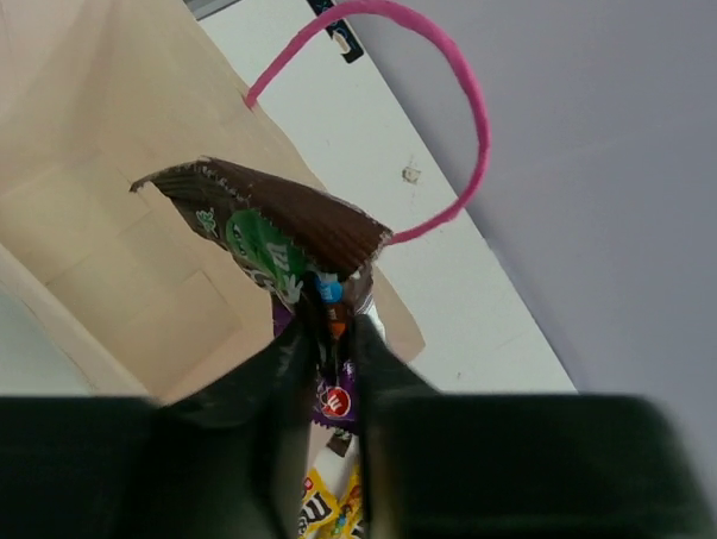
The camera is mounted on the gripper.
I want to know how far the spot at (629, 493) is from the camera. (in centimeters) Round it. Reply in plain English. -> The estimated depth of the spot at (629, 493) from the camera is 3 centimeters.
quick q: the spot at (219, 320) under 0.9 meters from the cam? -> yes
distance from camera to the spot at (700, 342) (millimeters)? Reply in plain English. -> The distance from the camera to the spot at (700, 342) is 565 millimeters.
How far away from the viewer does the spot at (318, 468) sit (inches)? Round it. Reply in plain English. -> Looking through the camera, the spot at (318, 468) is about 19 inches away.
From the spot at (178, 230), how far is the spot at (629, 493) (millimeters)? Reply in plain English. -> In the real scene, the spot at (178, 230) and the spot at (629, 493) are separated by 434 millimeters, point to point.
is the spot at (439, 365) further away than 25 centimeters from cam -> yes
